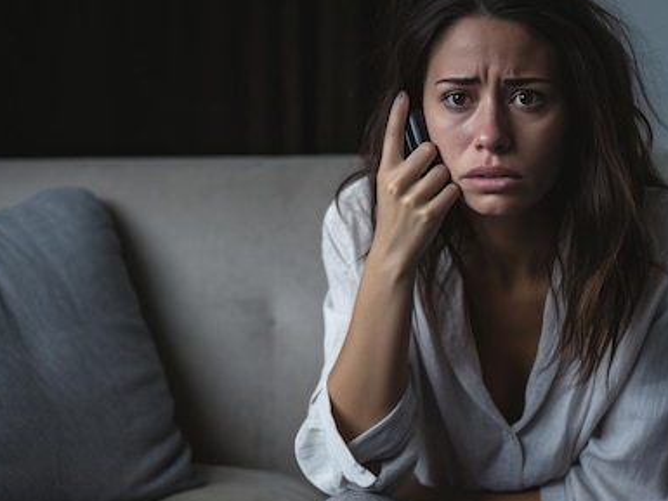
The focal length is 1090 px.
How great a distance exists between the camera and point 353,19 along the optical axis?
3199 millimetres

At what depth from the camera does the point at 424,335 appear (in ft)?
4.28

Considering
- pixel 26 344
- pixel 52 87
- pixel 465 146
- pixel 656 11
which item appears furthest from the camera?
pixel 656 11

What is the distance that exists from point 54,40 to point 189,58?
0.43m

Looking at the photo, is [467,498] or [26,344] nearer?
[467,498]

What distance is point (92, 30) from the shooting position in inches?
107

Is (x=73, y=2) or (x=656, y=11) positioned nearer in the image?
(x=73, y=2)

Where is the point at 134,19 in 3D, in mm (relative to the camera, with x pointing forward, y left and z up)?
(2823, 514, 594)

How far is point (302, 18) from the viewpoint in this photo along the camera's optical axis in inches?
124

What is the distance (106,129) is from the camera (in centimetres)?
281

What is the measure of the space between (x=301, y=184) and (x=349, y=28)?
4.75 feet

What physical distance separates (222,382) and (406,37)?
2.38 ft

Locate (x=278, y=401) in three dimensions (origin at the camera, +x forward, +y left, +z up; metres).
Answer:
(1.77, 0.09, -0.24)

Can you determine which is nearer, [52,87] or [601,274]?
[601,274]

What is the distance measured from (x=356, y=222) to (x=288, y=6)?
73.4 inches

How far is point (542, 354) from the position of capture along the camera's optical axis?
1.27m

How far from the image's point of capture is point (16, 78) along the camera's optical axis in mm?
2582

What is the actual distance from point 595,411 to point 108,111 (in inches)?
72.9

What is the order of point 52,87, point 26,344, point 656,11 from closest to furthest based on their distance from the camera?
point 26,344 → point 52,87 → point 656,11

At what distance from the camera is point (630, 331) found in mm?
1239

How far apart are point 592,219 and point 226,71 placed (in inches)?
75.9

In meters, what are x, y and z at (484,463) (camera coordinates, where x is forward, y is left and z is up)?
(1.32, -0.18, -0.26)

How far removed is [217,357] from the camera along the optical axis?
1.78 meters
